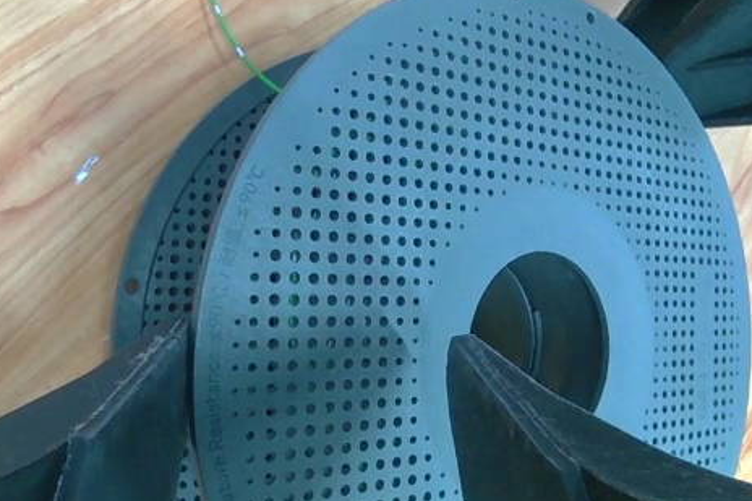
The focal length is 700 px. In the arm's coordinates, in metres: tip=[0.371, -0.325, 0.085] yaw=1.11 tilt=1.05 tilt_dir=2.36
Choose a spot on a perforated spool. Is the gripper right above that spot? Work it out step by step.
Perforated spool: pixel (477, 137)
Where the gripper would land: (314, 343)
Error right in the picture ~ 0.045 m
Error up in the picture ~ 0.051 m
Picture right, in the arm's axes = (cos(yaw), sin(yaw)) = (cos(1.11), sin(1.11)) = (0.445, 0.896)
Picture up, in the arm's axes = (-sin(yaw), cos(yaw)) = (-0.896, 0.445)
Move = error right * picture right + error up * picture up = 0.045 * (0.445, 0.896) + 0.051 * (-0.896, 0.445) = (-0.026, 0.063) m
Target = tip + move = (0.371, -0.325) + (-0.026, 0.063) = (0.345, -0.262) m
Length of the move = sqrt((-0.026)**2 + 0.063**2) = 0.068 m
Lined up (within 0.02 m)? 0.068 >= 0.02, so no
